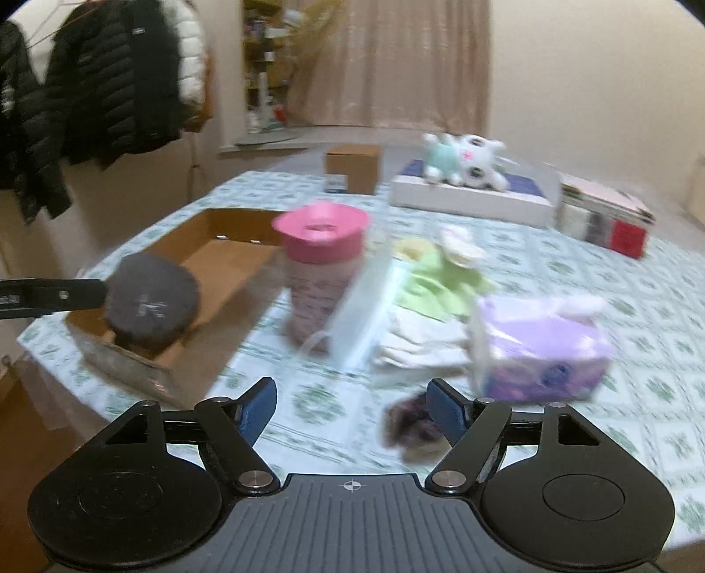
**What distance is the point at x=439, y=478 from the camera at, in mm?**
about 57 millimetres

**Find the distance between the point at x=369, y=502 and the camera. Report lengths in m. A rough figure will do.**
about 0.05 metres

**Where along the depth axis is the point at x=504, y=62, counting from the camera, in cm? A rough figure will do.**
about 106 centimetres

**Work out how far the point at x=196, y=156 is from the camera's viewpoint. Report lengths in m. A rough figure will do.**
about 1.62 metres

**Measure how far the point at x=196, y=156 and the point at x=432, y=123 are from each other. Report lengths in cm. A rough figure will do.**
about 156 centimetres

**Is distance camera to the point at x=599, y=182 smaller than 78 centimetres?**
no

